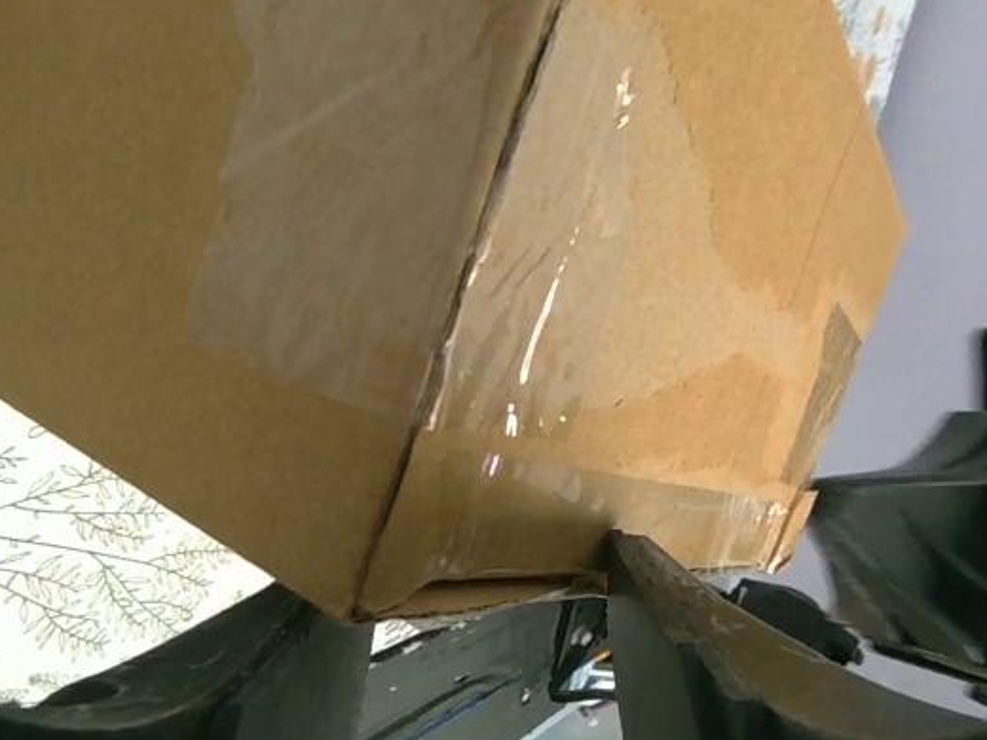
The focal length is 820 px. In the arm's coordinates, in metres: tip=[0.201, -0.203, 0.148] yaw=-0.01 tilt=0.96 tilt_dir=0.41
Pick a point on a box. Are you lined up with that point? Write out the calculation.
Box: pixel (414, 257)
Spot straight below the gripper: (498, 549)
Error right in the picture ≈ -0.031 m
Error up in the picture ≈ 0.065 m
Picture right, in the arm's axes = (cos(yaw), sin(yaw)) = (cos(-0.01), sin(-0.01)) = (1.000, -0.010)
Picture up, in the arm's axes = (-sin(yaw), cos(yaw)) = (0.010, 1.000)
Move = error right * picture right + error up * picture up = -0.031 * (1.000, -0.010) + 0.065 * (0.010, 1.000) = (-0.030, 0.065) m
Target = tip + move = (0.201, -0.203) + (-0.030, 0.065) = (0.171, -0.138) m
Length of the move = sqrt((-0.030)^2 + 0.065^2) = 0.072 m
Lined up (within 0.02 m)? 0.072 >= 0.02, so no
